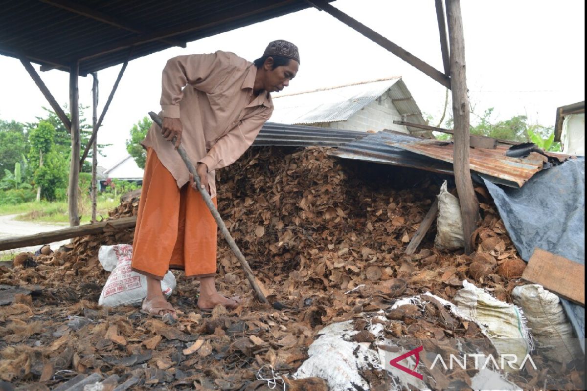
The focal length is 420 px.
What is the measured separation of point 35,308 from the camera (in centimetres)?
286

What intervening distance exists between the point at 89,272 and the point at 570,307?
4102mm

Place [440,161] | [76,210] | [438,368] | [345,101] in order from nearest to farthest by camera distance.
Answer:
[438,368] < [440,161] < [76,210] < [345,101]

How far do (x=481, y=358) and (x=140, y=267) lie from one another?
2.02 m

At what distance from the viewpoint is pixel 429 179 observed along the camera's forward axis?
4332 mm

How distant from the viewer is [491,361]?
83.4 inches

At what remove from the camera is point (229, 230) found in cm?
459

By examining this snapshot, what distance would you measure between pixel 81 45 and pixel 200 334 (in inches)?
174

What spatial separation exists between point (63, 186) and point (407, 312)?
22966 mm

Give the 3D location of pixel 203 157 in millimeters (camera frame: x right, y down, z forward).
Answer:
(-607, -256, 2875)

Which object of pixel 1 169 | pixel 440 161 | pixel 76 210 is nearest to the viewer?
pixel 440 161

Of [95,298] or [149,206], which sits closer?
[149,206]

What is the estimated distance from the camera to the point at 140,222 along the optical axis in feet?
9.13

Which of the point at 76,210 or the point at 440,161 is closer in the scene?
the point at 440,161

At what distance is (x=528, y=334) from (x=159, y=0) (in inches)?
161

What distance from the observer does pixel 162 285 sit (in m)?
3.04

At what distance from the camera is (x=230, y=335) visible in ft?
7.80

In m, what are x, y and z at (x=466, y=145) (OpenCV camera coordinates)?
(1.44, -0.41, 3.54)

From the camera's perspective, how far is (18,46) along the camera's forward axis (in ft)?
16.8

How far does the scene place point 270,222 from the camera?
4527mm

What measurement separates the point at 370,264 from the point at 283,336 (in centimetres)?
163

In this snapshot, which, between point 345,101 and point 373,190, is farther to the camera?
point 345,101

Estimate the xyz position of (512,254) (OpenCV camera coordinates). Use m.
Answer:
(1.55, 0.42, 3.00)
